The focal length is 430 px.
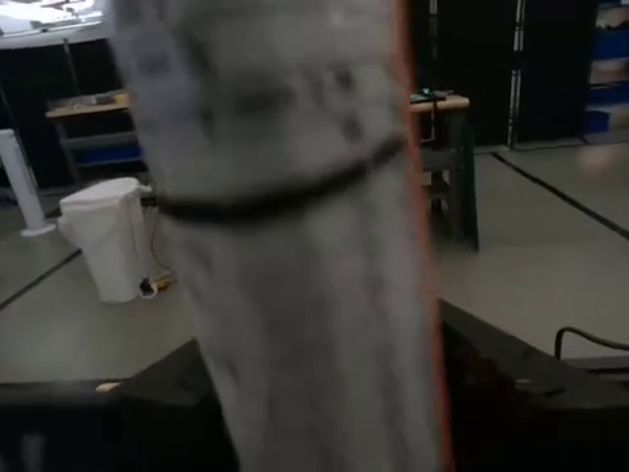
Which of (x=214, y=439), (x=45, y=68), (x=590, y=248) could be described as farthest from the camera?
(x=45, y=68)

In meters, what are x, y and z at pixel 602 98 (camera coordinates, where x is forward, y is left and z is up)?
(4.468, -3.019, 1.438)

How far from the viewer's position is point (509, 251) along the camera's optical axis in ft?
8.045

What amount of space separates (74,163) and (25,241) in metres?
0.846

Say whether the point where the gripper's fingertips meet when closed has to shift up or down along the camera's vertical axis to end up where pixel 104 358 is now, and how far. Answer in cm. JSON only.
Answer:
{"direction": "down", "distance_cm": 51.3}

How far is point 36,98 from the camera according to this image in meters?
3.925

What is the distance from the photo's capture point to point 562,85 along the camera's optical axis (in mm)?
4387

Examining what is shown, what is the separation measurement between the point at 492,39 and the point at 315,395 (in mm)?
4875

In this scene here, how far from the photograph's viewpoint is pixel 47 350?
190.9 centimetres

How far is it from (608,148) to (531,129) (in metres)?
0.740

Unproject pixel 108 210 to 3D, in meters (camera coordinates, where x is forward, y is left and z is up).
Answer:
(2.108, 1.036, 0.128)

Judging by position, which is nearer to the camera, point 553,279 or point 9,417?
point 9,417

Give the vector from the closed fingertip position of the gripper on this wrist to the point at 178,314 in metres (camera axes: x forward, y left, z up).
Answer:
(1.986, 0.684, -0.368)

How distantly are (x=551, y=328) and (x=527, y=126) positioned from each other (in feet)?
11.237

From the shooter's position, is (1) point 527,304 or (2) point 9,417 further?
(1) point 527,304

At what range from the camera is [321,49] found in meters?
0.052

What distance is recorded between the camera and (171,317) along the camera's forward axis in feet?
6.812

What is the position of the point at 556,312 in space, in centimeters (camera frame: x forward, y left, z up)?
(185.5, -105.8, -33.6)

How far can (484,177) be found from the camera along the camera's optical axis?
382.0cm

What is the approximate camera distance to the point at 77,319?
2146mm

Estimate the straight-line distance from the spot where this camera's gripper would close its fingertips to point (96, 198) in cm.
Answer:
231.6

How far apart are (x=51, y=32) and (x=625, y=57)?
5.682 metres

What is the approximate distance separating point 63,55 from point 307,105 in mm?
4888

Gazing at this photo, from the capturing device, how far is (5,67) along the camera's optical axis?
3.817 meters

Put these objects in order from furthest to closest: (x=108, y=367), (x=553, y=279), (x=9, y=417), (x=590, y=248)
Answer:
(x=590, y=248), (x=553, y=279), (x=108, y=367), (x=9, y=417)

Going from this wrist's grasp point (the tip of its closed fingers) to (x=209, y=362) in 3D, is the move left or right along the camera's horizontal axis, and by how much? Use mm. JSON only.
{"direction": "left", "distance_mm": 24}
